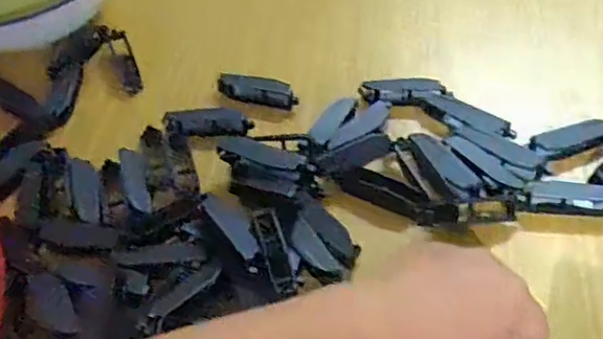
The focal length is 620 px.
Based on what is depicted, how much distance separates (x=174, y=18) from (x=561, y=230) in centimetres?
39.1

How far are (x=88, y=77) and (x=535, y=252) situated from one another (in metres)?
0.413

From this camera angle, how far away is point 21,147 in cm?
52.0

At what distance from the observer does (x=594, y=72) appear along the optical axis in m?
0.539

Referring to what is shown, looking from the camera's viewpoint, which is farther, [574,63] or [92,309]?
[574,63]

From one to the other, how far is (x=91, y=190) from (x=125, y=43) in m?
0.182

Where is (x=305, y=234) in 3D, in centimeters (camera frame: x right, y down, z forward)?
(0.2, 4.4, 42.5)

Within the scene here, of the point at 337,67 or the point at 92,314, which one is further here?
the point at 337,67

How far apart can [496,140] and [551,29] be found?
166 millimetres

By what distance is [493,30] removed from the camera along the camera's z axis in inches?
23.12

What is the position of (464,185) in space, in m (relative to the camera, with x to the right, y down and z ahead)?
(0.118, 0.012, 0.453)

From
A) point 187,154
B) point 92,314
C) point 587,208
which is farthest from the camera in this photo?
point 187,154

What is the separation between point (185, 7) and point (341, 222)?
0.962ft

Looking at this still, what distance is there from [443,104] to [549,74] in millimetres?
103

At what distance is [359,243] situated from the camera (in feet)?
1.402

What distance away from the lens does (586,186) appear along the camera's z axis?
1.487 feet

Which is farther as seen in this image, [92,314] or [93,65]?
[93,65]

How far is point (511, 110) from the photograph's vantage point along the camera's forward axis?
508 millimetres

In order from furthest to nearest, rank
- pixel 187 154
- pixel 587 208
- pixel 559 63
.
pixel 559 63 > pixel 187 154 > pixel 587 208

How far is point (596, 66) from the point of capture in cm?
54.4

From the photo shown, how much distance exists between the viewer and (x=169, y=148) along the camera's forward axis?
0.499m

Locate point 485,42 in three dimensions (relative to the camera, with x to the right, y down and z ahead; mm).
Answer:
(170, -118, 576)

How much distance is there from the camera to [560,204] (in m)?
0.450
